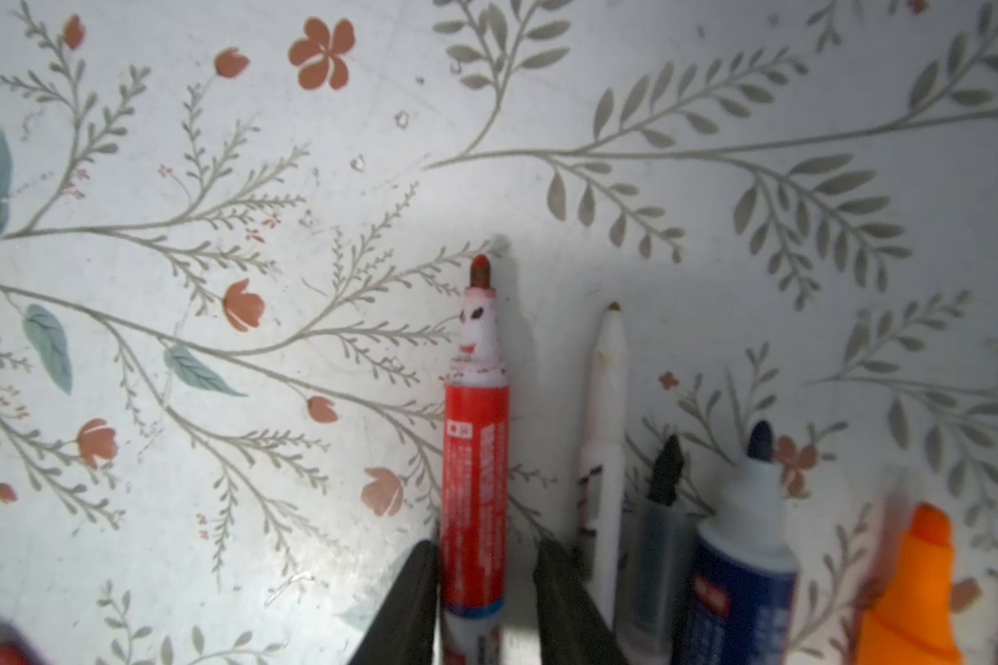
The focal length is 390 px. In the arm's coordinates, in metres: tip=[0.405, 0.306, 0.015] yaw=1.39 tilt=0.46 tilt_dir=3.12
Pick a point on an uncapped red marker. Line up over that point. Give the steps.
Uncapped red marker: pixel (473, 459)
Spot straight below the gripper: (485, 564)
Offset right in the image ≈ -0.002 m
Offset up in the image ≈ 0.027 m
Image right, in the arm's axes = (cos(yaw), sin(yaw)) = (cos(1.39), sin(1.39)) = (0.180, 0.984)
Image up, in the arm's axes = (-sin(yaw), cos(yaw)) = (-0.984, 0.180)
Move = offset right × image right + offset up × image up = -0.002 × (0.180, 0.984) + 0.027 × (-0.984, 0.180) = (-0.027, 0.003) m
New position = tip + move = (0.405, 0.306) + (-0.027, 0.003) = (0.378, 0.309) m
Length of the move = √((-0.027)² + 0.003²) = 0.027 m
Lined up before moving (within 0.02 m)? 0.027 ≥ 0.02, so no
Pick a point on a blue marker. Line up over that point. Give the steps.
Blue marker: pixel (737, 573)
Spot straight below the gripper: (485, 564)
Offset right in the image ≈ 0.051 m
Offset up in the image ≈ 0.007 m, ignoring height (the point only appears below the landing spot because of the viewpoint)
Image right, in the arm's axes = (cos(yaw), sin(yaw)) = (cos(1.39), sin(1.39)) = (0.180, 0.984)
Image up, in the arm's axes = (-sin(yaw), cos(yaw)) = (-0.984, 0.180)
Move = offset right × image right + offset up × image up = 0.051 × (0.180, 0.984) + 0.007 × (-0.984, 0.180) = (0.002, 0.051) m
New position = tip + move = (0.405, 0.306) + (0.002, 0.051) = (0.407, 0.357) m
Length of the move = √(0.002² + 0.051²) = 0.051 m
Lined up before moving (within 0.02 m)? 0.051 ≥ 0.02, so no
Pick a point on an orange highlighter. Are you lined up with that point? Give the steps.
Orange highlighter: pixel (913, 603)
Spot straight below the gripper: (485, 564)
Offset right in the image ≈ 0.091 m
Offset up in the image ≈ -0.001 m
Image right, in the arm's axes = (cos(yaw), sin(yaw)) = (cos(1.39), sin(1.39)) = (0.180, 0.984)
Image up, in the arm's axes = (-sin(yaw), cos(yaw)) = (-0.984, 0.180)
Move = offset right × image right + offset up × image up = 0.091 × (0.180, 0.984) + (-0.001) × (-0.984, 0.180) = (0.017, 0.089) m
New position = tip + move = (0.405, 0.306) + (0.017, 0.089) = (0.422, 0.395) m
Length of the move = √(0.017² + 0.089²) = 0.091 m
Lined up (within 0.02 m)? 0.091 ≥ 0.02, so no
